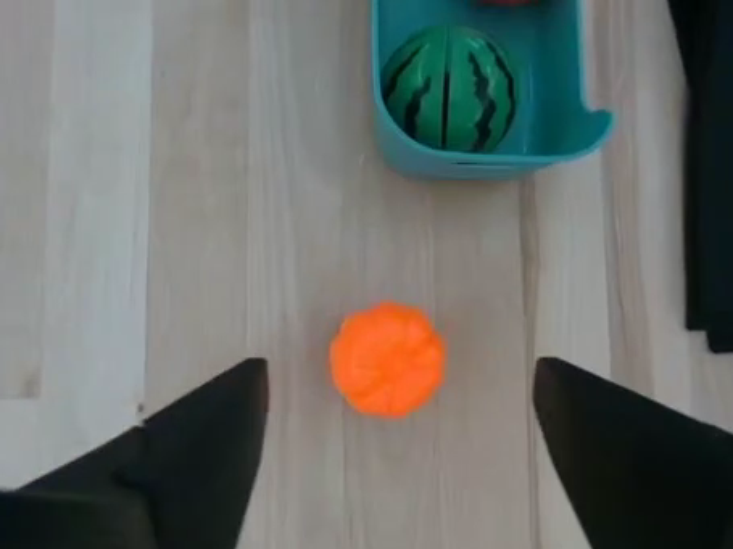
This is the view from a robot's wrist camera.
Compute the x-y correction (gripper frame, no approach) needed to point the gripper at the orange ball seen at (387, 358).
The gripper should go 0.2 cm to the right and 4.6 cm down.
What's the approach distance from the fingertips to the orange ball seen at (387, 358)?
10.2 cm more.
